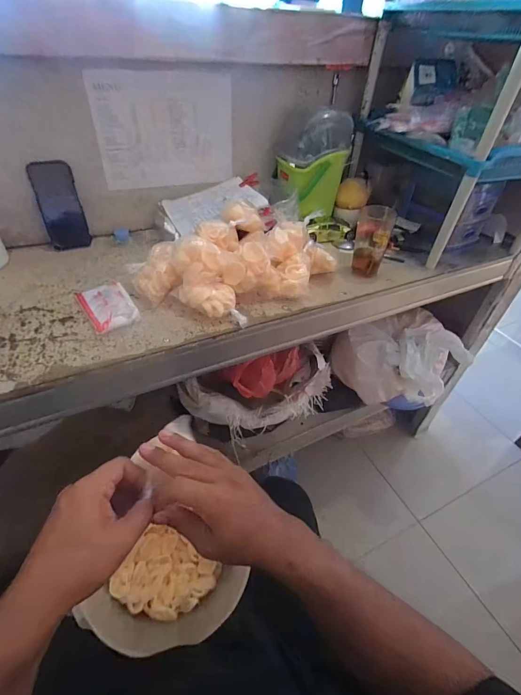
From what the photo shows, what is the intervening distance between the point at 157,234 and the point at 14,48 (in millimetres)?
365

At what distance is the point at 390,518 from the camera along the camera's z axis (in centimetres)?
118.5

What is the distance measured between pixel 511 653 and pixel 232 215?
129.7 cm

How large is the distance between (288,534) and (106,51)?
814mm

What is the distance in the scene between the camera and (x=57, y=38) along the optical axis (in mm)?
568

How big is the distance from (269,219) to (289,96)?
1.052 feet

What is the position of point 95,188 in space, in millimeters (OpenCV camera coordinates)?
(-346, -333, 720)

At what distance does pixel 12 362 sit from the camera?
1.593ft

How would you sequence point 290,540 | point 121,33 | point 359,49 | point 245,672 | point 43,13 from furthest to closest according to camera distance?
point 359,49 > point 121,33 > point 43,13 > point 245,672 > point 290,540

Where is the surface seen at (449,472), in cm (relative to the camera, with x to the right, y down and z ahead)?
(71.8, 47.6, 130.1)

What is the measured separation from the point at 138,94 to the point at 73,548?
77.6 centimetres

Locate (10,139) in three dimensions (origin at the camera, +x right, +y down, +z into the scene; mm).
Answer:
(-450, -374, 618)

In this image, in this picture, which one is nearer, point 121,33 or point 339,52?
point 121,33

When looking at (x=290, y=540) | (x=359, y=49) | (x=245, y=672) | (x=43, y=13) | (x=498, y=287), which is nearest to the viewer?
(x=290, y=540)

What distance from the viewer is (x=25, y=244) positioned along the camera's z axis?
70.2 cm

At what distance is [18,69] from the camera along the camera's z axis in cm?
57.0

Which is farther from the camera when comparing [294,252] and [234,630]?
[294,252]

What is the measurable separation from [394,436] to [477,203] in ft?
2.921

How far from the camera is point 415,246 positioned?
0.864 meters

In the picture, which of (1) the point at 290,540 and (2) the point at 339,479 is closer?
(1) the point at 290,540

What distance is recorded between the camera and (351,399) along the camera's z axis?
92.4 centimetres

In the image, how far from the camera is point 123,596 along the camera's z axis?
55.5 centimetres

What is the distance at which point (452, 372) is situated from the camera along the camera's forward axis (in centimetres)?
113.1
